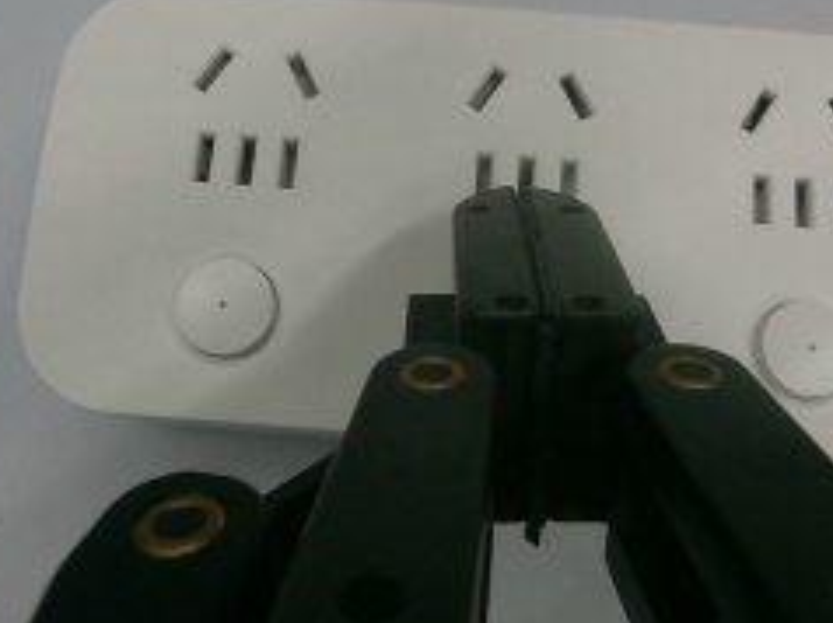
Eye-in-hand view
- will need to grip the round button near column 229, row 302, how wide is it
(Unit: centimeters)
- Something like 1.4 centimeters.
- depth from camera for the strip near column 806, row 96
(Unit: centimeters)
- Maybe 11.8 centimeters.
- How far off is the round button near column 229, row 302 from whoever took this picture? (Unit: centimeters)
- Close to 10.9 centimeters.
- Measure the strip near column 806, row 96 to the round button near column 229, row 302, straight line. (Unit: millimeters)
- I get 94 millimeters.
